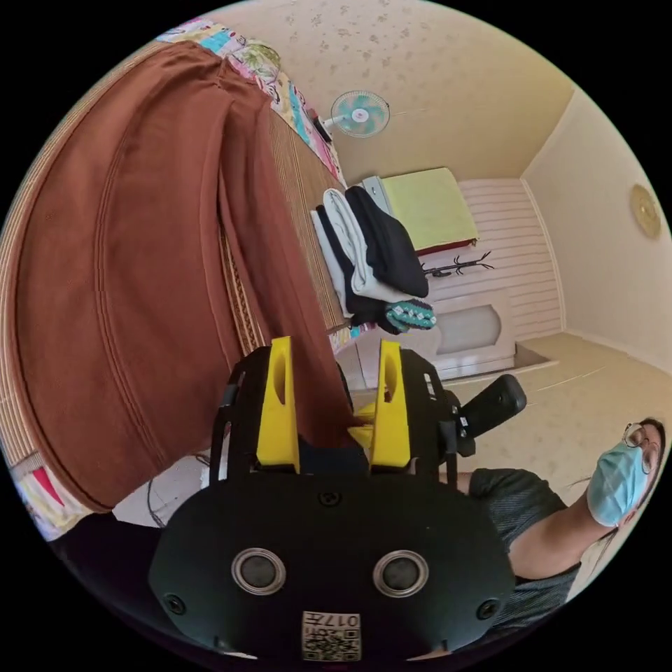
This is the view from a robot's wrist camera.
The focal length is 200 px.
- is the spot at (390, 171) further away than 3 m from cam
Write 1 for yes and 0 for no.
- 0
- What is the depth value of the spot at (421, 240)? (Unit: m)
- Estimated at 1.753 m.
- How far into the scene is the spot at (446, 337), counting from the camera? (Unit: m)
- About 2.208 m from the camera.
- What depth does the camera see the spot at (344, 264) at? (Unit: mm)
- 571 mm from the camera.
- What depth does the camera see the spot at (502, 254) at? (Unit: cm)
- It's roughly 175.5 cm from the lens.
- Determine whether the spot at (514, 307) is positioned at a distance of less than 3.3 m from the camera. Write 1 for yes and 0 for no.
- 1
